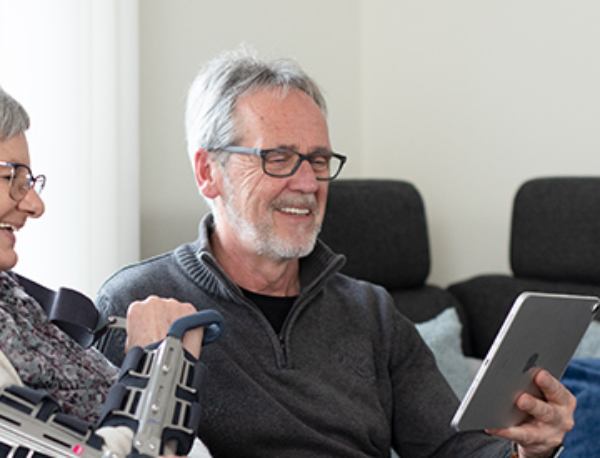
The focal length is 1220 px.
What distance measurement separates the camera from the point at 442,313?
2.64m

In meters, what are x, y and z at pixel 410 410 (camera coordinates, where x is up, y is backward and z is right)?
(-0.30, -2.00, 0.18)

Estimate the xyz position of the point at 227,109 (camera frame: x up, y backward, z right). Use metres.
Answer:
(0.20, -2.01, -0.12)

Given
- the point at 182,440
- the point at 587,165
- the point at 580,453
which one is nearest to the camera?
the point at 182,440

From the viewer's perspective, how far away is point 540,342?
5.60 ft

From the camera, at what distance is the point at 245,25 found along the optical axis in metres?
2.97

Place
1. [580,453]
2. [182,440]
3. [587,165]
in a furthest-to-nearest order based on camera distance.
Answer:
[587,165] → [580,453] → [182,440]

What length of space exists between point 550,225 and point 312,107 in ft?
3.10

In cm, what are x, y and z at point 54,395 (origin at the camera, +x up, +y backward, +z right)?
(-21, -152, -31)

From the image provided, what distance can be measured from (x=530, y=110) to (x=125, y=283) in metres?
1.52

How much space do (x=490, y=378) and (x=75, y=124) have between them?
1031 millimetres

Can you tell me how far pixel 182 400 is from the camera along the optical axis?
1442mm

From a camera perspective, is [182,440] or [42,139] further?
[42,139]

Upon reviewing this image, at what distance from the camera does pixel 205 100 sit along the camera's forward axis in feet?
6.73

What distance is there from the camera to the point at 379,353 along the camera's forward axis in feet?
6.61

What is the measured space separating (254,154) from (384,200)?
2.66ft

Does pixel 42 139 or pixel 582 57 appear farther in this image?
pixel 582 57

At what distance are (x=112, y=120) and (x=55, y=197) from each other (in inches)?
7.9

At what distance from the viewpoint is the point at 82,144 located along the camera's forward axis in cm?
232

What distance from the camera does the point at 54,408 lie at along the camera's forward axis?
1367 mm

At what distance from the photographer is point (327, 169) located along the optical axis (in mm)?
2053

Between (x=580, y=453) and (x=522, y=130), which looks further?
(x=522, y=130)

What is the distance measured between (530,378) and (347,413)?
304mm
